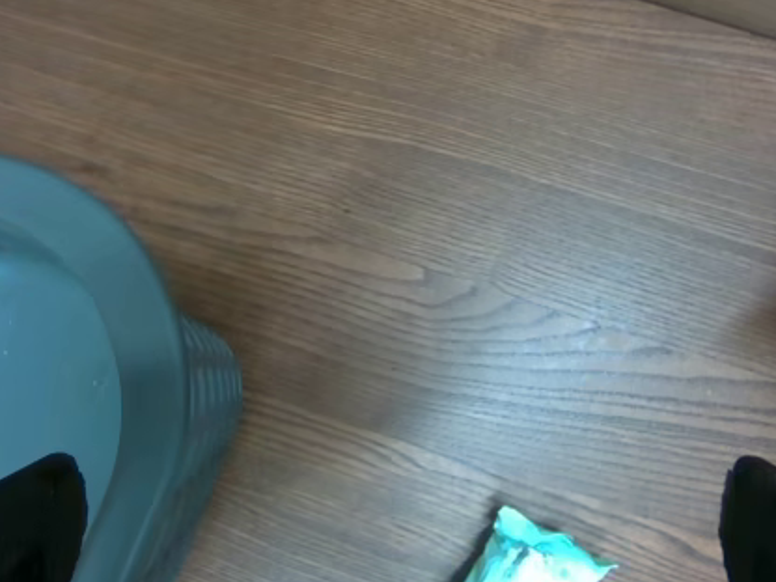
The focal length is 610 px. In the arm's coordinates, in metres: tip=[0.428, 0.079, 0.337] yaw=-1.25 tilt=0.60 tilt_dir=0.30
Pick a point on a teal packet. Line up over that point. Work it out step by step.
Teal packet: at (534, 573)
Going straight down, the gripper lands at: (385, 393)
Gap right in the image ~ 0.096 m
Gap up in the image ~ -0.110 m
Image right, in the arm's axes = (cos(yaw), sin(yaw)) = (cos(-1.25), sin(-1.25)) = (0.315, -0.949)
Image up, in the arm's axes = (-sin(yaw), cos(yaw)) = (0.949, 0.315)
Move = gap right * image right + gap up * image up = 0.096 * (0.315, -0.949) + (-0.110) * (0.949, 0.315) = (-0.074, -0.126) m
Target = tip + move = (0.428, 0.079) + (-0.074, -0.126) = (0.354, -0.047) m
Length of the move = sqrt((-0.074)**2 + (-0.126)**2) = 0.146 m
Lined up already (within 0.02 m)? 0.146 >= 0.02, so no
